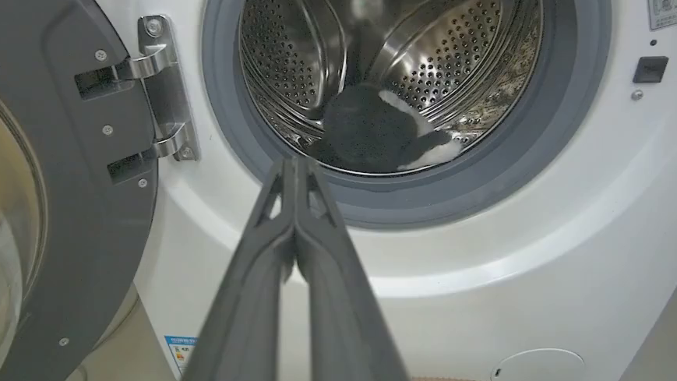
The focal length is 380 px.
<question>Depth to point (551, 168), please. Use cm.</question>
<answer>The depth is 37.8 centimetres.</answer>
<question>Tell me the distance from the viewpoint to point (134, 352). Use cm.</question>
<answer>It's roughly 64.7 centimetres from the lens.</answer>
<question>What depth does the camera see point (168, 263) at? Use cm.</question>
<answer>Estimated at 43.2 centimetres.</answer>
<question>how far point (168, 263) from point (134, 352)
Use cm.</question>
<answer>About 32.9 centimetres.</answer>
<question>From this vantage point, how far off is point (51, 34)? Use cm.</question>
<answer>The depth is 22.3 centimetres.</answer>
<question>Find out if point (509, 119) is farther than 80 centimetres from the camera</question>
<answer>no</answer>
